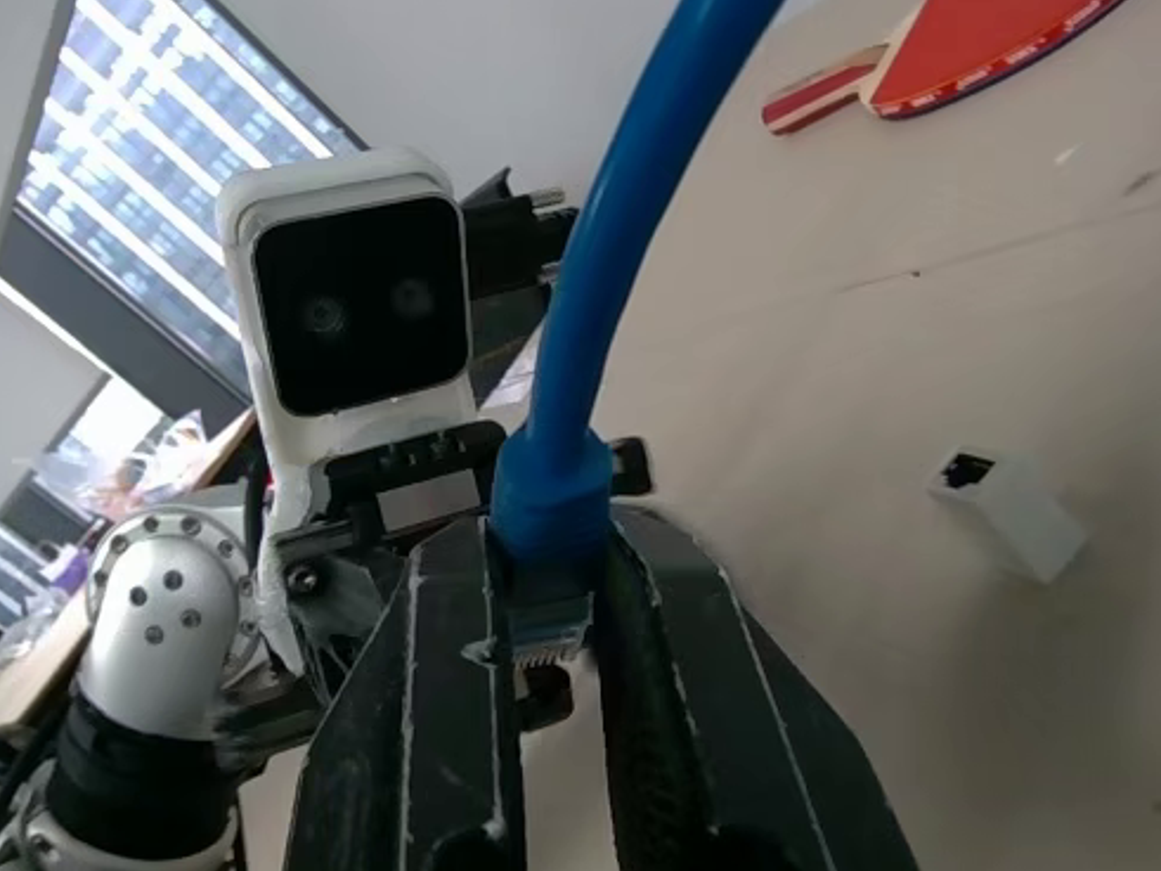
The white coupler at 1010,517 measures 1.9 centimeters across.
